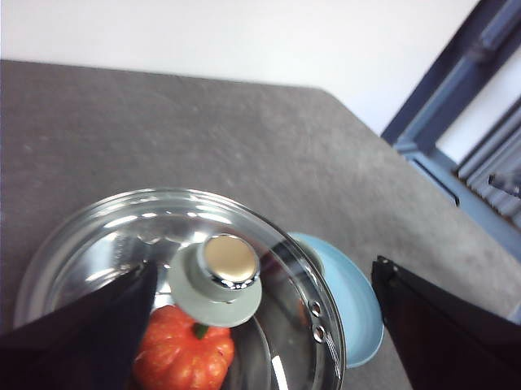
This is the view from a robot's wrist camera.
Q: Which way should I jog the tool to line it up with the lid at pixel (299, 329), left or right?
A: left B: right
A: B
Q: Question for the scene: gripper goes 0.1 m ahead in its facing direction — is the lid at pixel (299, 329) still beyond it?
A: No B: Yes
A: B
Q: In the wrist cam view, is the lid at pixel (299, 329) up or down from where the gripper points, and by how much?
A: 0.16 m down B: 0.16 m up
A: A
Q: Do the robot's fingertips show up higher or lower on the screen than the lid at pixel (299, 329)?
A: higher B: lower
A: A
